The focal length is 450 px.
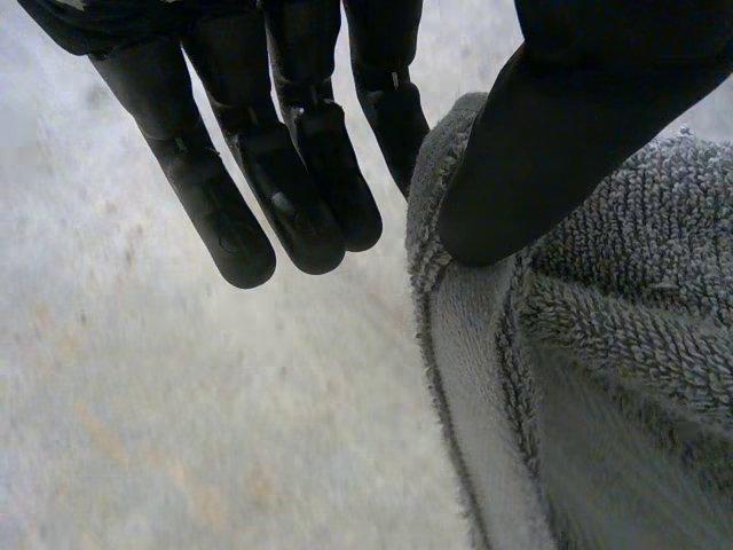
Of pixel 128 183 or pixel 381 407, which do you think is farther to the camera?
pixel 128 183

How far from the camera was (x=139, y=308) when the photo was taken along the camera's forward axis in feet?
2.026

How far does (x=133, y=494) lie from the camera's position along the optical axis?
537 mm

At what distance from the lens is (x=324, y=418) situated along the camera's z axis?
0.568 metres

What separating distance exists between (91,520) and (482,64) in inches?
34.23

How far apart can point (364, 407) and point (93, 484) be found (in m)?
0.342

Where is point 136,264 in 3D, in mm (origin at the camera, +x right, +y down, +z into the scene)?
(-330, -21, 641)

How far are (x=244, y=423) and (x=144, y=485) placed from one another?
0.136 meters

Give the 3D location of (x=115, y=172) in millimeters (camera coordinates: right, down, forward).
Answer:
(-393, -166, 694)

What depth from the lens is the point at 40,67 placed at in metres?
0.769

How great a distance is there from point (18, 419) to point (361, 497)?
444 millimetres

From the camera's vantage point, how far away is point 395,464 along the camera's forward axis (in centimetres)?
55.0

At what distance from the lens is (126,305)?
619 mm

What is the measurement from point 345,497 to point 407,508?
0.075 m

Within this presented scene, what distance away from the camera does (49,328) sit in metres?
0.608

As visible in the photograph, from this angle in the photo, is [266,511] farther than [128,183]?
No

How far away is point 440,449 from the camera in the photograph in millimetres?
556

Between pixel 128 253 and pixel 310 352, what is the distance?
305mm

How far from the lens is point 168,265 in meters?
0.640

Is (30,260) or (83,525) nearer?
(83,525)

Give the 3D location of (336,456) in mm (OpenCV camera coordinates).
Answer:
(-39, 219, 553)
